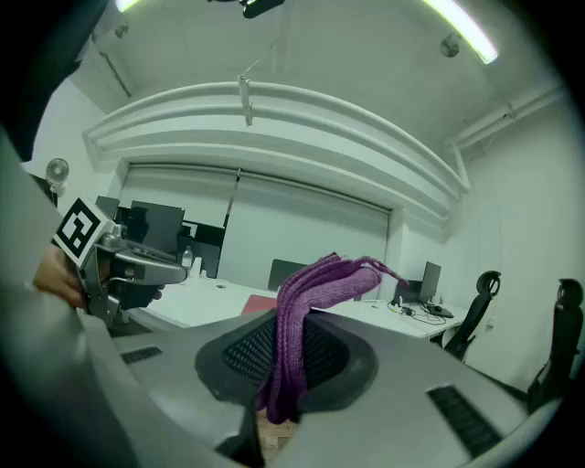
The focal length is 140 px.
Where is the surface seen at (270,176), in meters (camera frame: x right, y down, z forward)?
(-0.219, -0.601, 1.268)

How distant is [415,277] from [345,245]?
958 millimetres

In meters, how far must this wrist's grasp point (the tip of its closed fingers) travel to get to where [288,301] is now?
0.010

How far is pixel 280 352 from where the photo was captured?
88mm

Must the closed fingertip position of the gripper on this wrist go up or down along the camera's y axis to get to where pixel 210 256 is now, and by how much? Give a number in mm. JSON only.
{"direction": "down", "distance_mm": 75}

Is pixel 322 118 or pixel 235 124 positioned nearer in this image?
pixel 322 118

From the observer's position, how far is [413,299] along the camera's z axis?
3.658 feet

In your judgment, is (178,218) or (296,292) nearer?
(296,292)

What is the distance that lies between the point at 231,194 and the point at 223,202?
4.40 inches

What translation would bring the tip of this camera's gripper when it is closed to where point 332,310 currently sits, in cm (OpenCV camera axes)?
(26.7, 41.7, 72.4)

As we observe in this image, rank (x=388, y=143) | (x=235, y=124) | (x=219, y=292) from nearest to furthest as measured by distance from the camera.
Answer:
(x=219, y=292) < (x=235, y=124) < (x=388, y=143)

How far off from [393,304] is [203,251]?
5.198 feet

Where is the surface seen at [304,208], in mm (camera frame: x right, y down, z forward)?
(119, -291, 1326)

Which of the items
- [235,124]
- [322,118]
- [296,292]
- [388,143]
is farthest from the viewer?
[388,143]

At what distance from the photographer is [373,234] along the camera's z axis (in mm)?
1410

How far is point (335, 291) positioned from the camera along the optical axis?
0.324ft

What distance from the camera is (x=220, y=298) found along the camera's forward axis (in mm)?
673

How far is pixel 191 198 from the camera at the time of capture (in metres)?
1.173

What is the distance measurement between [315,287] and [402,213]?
170.9 cm

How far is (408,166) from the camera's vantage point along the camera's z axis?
3.100 feet

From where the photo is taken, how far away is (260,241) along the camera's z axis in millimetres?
1250

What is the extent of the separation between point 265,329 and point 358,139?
4.103 ft

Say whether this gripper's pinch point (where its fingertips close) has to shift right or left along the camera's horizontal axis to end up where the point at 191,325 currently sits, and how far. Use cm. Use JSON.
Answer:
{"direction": "left", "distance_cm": 35.2}

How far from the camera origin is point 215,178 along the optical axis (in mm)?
1218

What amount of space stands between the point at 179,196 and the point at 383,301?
7.570 ft

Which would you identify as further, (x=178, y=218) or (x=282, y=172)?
(x=282, y=172)

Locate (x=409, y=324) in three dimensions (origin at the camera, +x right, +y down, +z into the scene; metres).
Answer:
(0.749, 0.551, 0.637)
